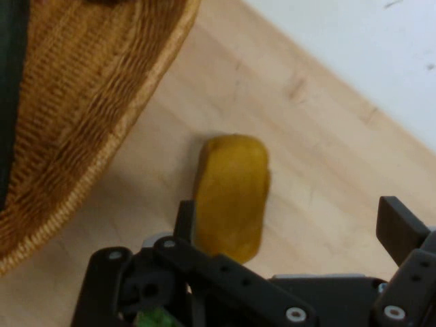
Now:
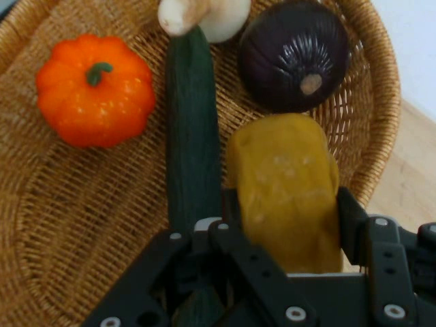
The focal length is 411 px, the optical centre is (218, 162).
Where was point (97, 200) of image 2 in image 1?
out of view
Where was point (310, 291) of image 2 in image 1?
on the gripper
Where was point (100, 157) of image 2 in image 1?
out of view
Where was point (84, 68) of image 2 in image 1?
out of view
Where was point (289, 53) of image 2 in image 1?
out of view
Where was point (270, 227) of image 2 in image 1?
out of view
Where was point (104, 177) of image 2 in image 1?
out of view
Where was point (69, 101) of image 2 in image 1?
out of view
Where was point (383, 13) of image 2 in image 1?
out of view
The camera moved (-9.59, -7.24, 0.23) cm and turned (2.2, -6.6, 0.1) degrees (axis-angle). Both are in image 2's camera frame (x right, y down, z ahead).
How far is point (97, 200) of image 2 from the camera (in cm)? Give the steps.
In image 1: out of view, so can't triangulate
Depth ≈ 32.0 cm
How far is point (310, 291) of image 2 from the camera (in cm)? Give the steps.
In image 1: it moves with the camera, so can't triangulate
Depth ≈ 11.3 cm
